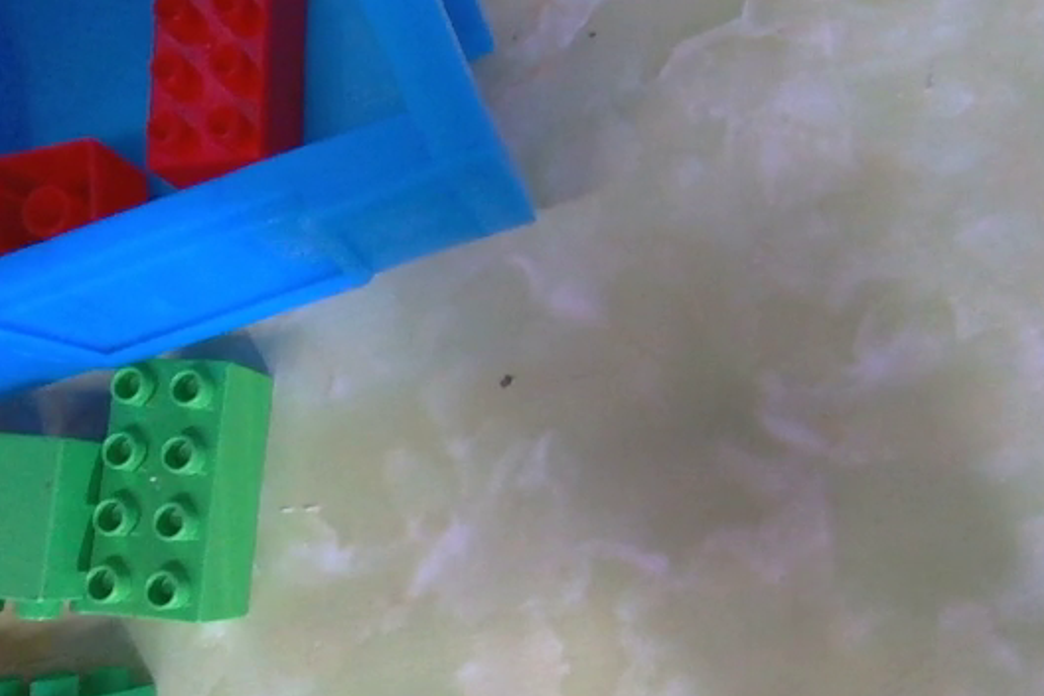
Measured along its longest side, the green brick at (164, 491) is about 6.1 cm.
